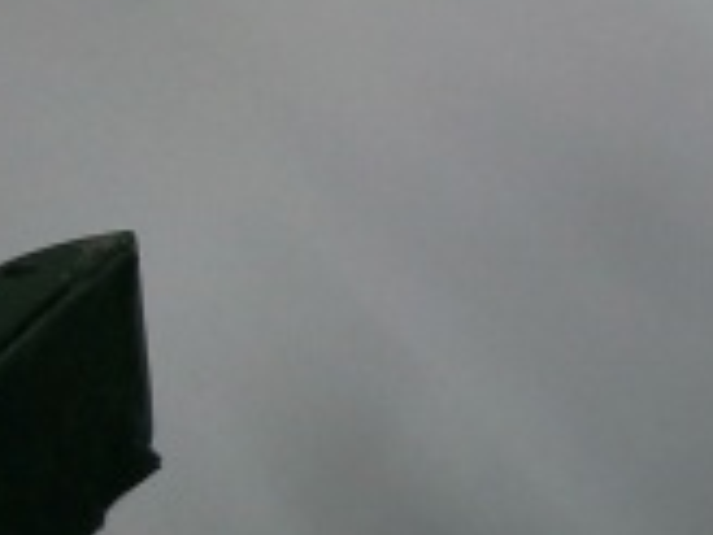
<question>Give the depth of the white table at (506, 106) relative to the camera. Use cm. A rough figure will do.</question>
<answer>16 centimetres</answer>
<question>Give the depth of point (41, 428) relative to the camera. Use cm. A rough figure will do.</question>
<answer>8 centimetres</answer>
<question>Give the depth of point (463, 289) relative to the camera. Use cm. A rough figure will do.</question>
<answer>15 centimetres</answer>
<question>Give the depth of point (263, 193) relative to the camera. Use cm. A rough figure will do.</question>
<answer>17 centimetres</answer>
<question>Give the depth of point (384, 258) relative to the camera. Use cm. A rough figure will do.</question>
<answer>15 centimetres</answer>
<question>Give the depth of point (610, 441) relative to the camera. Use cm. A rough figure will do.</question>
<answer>13 centimetres</answer>
